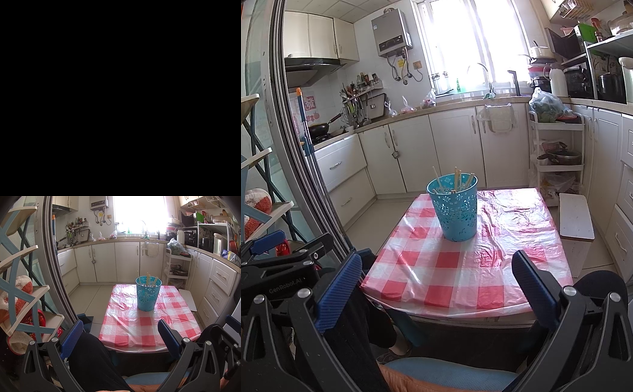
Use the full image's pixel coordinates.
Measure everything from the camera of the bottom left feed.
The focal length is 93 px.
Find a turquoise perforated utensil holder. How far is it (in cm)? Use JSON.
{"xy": [148, 295], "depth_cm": 41.5}
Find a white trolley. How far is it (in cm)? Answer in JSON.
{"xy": [177, 268], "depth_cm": 110.3}
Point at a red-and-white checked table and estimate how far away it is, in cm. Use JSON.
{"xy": [132, 328], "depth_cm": 39.2}
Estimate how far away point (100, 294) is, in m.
1.415
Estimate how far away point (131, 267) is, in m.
1.381
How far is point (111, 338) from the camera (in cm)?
35.1
